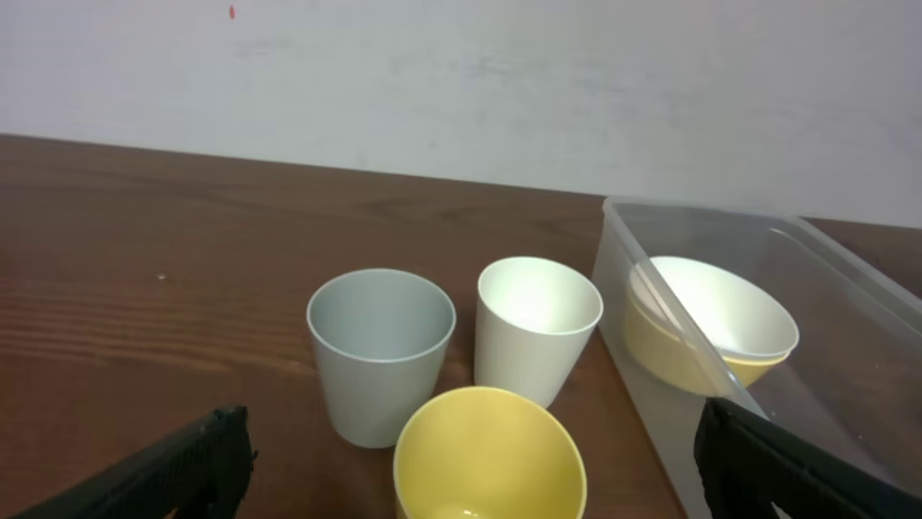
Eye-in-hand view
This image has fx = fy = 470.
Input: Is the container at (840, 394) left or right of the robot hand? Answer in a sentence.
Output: To bring the tool in line with the container, nudge it right.
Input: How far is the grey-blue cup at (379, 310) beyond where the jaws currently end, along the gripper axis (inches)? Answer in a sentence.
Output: The grey-blue cup at (379, 310) lies ahead of the gripper tips, along the gripper axis, by 6.8 inches.
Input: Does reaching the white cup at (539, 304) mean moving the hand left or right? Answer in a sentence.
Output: For alignment with the white cup at (539, 304), the direction of travel is right.
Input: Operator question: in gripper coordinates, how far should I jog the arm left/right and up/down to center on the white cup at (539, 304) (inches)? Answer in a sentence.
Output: The in-plane displacement from the gripper axis to the white cup at (539, 304) amounts to 2.0 inches right and 3.8 inches down.
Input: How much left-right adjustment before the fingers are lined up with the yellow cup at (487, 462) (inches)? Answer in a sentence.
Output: The lateral shift required before the jaws line up with the yellow cup at (487, 462) is 0.5 inches right.
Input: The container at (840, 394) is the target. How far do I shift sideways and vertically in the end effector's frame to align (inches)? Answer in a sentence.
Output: Aligning the claw with the container at (840, 394) in the gripper's own frame takes 11.0 inches right and 6.6 inches down.
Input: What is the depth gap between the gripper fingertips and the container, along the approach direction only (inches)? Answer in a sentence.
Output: The remaining forward travel before the fingers are even with the container is 7.7 inches.
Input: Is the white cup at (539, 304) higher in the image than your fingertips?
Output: Yes.
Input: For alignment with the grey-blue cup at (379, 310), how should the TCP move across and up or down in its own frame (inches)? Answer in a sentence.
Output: The sideways and vertical offset from the gripper's axis to the grey-blue cup at (379, 310) is 2.1 inches left and 3.2 inches down.
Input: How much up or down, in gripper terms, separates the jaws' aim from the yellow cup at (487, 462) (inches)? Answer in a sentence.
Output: In the end effector frame, the vertical misalignment between the approach axis and the yellow cup at (487, 462) is 4.5 inches down.
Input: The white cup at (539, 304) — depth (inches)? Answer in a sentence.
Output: The distance between the camera and the white cup at (539, 304) comes out to 12.7 inches.
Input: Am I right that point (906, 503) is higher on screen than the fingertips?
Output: No.
